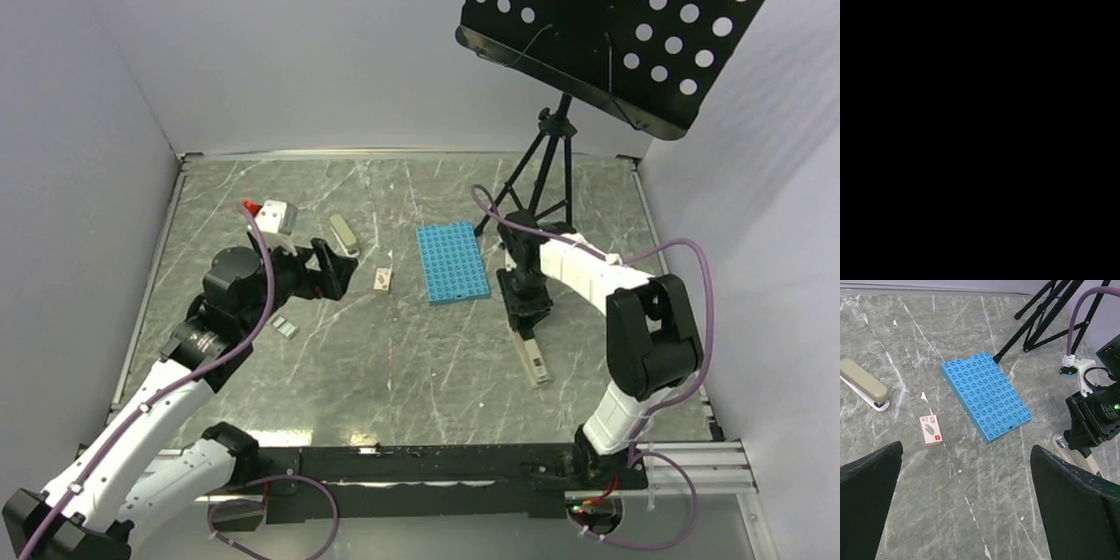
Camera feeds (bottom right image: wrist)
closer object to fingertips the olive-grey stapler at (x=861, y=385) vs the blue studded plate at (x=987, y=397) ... the olive-grey stapler
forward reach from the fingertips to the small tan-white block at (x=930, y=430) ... 0.164 m
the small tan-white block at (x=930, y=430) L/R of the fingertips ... left
